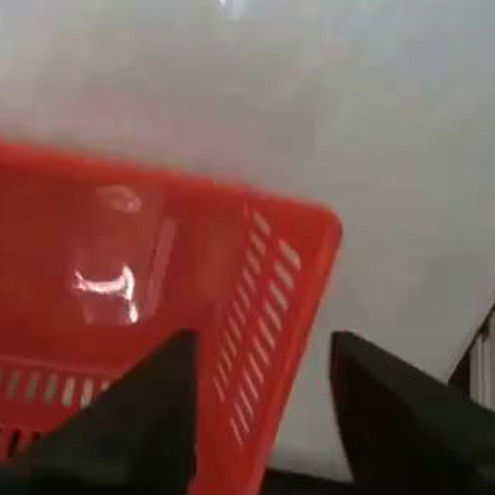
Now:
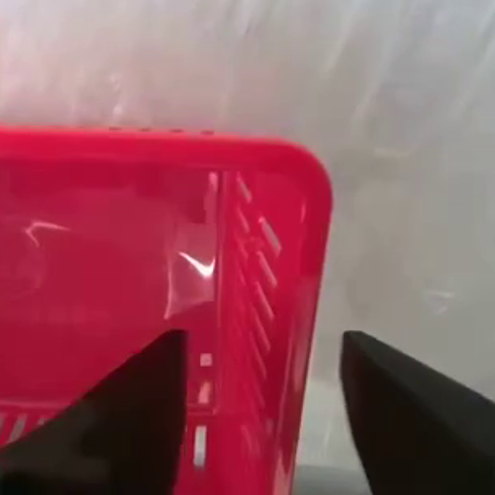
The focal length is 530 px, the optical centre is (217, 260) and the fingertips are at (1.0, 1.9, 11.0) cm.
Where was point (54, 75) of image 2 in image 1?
[140, 123]
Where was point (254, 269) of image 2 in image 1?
[266, 280]
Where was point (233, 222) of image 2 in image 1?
[247, 244]
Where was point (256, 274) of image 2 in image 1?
[267, 283]
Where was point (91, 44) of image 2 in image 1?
[173, 108]
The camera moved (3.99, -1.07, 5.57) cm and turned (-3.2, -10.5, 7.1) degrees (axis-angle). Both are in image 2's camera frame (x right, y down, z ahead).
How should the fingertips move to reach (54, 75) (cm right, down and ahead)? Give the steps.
Same point in image 1: (140, 123)
Lens distortion: small
Without the rotation = (140, 123) rotated by (3.2, 10.5, -7.1) degrees = (219, 98)
Shift in x = 219 - 54 = 165 px
Pixels from centre = 219 - 217 = 2 px
Depth = (focal length * move right - pixels from centre * move ahead) / shift = (530 * 3.99 - 2 * 5.57) / 165 = (2114.7 - 11.14) / 165 = 2103.56 / 165 = 12.7 cm
Right of the camera = (x - centre x) * depth / focal length = (54 - 217) * 12.7 / 530 = -3.9 cm
Down from the camera = (y - centre y) * depth / focal length = (75 - 260) * 12.7 / 530 = -4.4 cm
From the fingertips = (right, down, depth) - fingertips = (-3.9, -4.4, 12.7) - (1.0, 1.9, 11.0) = (-4.9, -6.3, 1.7) cm
Between the fingers? no
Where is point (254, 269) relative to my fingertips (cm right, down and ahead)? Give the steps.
Same point in image 1: (266, 280)
Lens distortion: small
Without the rotation = (266, 280) rotated by (3.2, 10.5, -7.1) degrees = (367, 238)
Shift in x = 367 - 254 = 113 px
Pixels from centre = 367 - 217 = 150 px
Depth = (focal length * move right - pixels from centre * move ahead) / shift = (530 * 3.99 - 150 * 5.57) / 113 = (2114.7 - 835.5) / 113 = 1279.2 / 113 = 11.3 cm
Right of the camera = (x - centre x) * depth / focal length = (254 - 217) * 11.3 / 530 = 0.8 cm
Down from the camera = (y - centre y) * depth / focal length = (269 - 260) * 11.3 / 530 = 0.2 cm
From the fingertips = (right, down, depth) - fingertips = (0.8, 0.2, 11.3) - (1.0, 1.9, 11.0) = (-0.2, -1.7, 0.3) cm
Between the fingers? maybe
